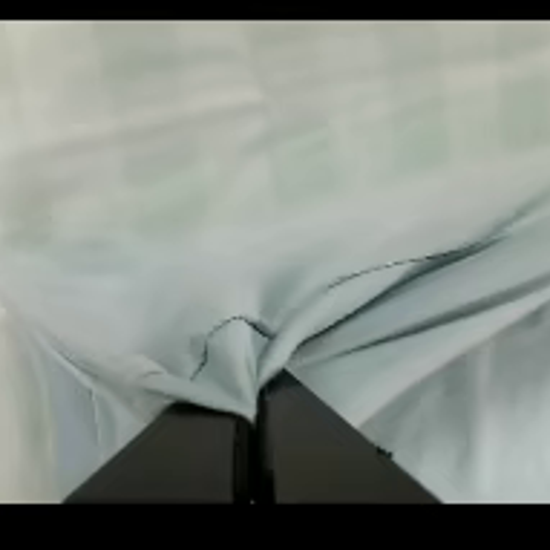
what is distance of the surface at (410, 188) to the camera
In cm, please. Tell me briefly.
Close to 40.3cm.
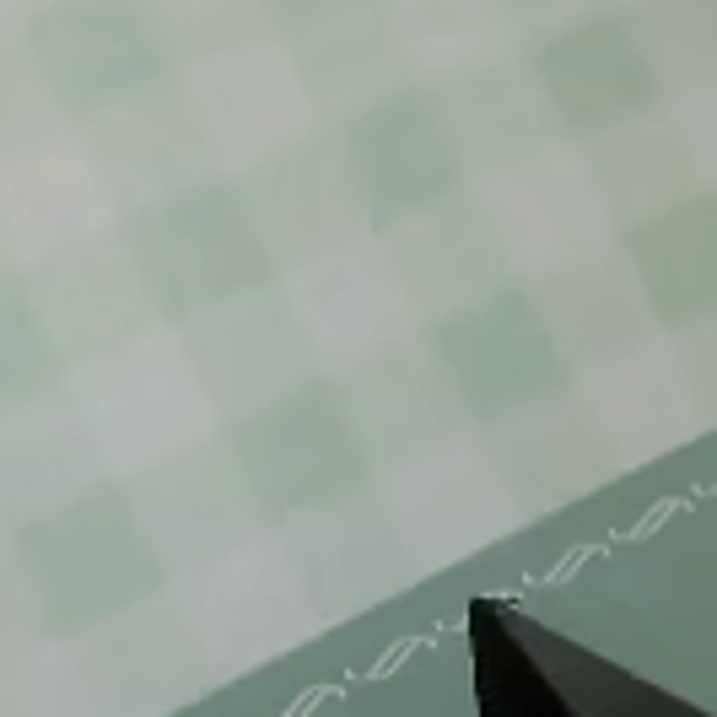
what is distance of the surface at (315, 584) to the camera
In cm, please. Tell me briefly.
Close to 42.4cm.
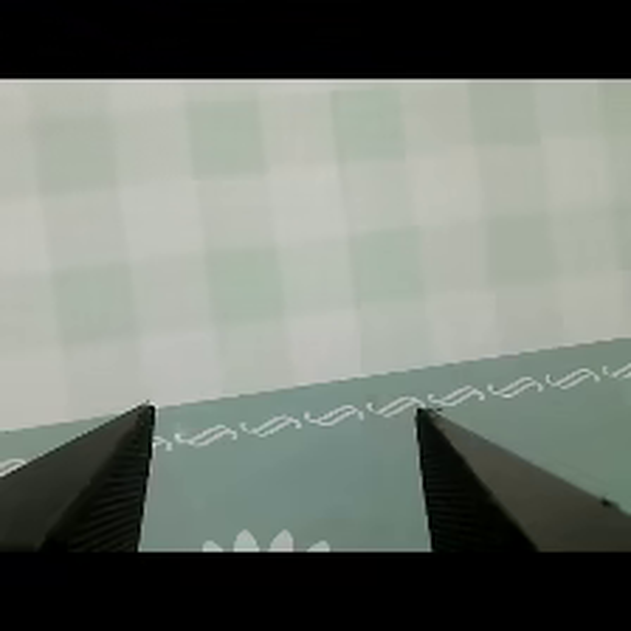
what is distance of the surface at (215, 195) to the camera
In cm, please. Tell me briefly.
Close to 35.9cm.
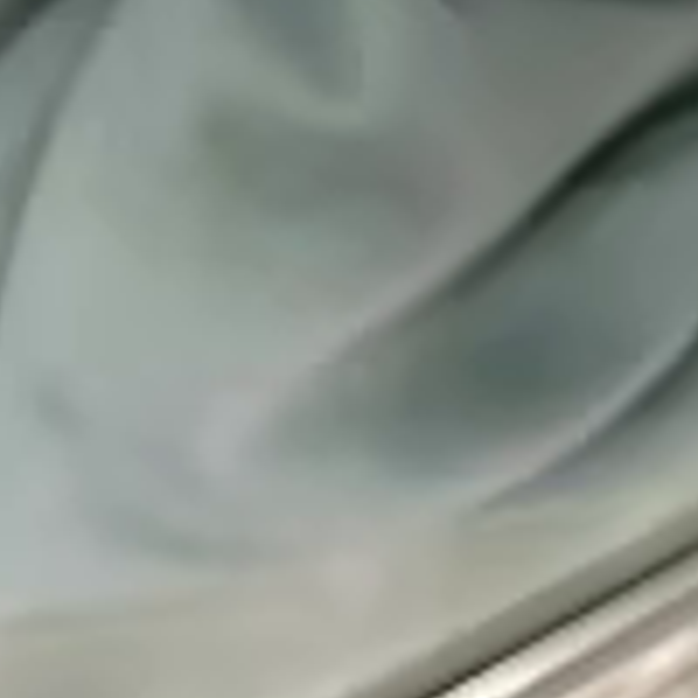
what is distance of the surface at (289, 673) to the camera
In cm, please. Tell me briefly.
Close to 27.4cm.
